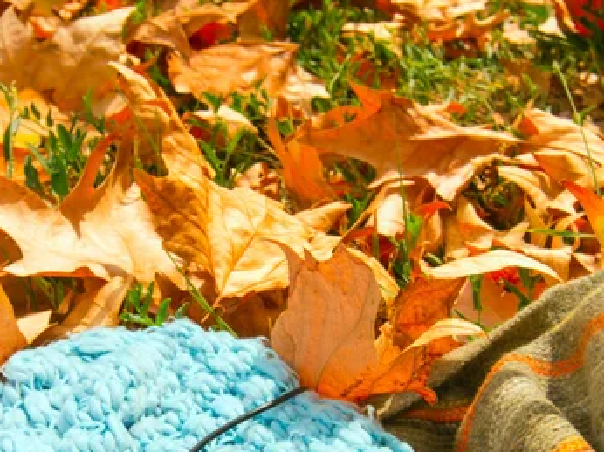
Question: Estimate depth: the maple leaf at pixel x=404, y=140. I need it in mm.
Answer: 1122 millimeters

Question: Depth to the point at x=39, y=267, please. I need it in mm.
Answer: 1022 millimeters

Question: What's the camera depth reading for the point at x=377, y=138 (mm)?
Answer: 1125 millimeters

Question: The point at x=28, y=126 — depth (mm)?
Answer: 1180 millimeters

